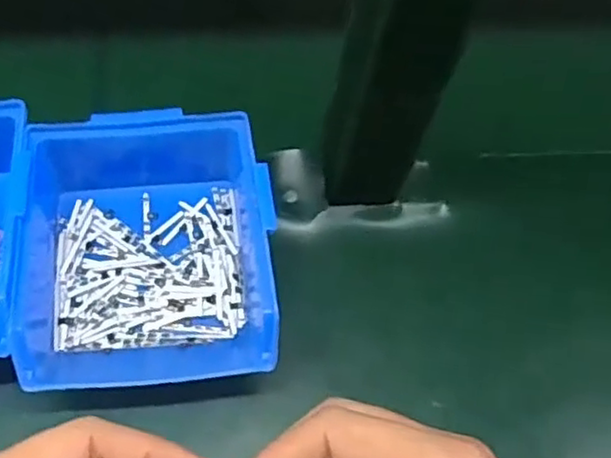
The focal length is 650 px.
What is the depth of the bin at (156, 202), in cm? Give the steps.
Opposite edges: (145, 111), (145, 385)
Physical size ≈ 14.7 cm
Size in the image = 385 - 111 = 274 px
Depth = focal length * physical size / size in the image = 650 * 14.7 / 274 = 34.9 cm
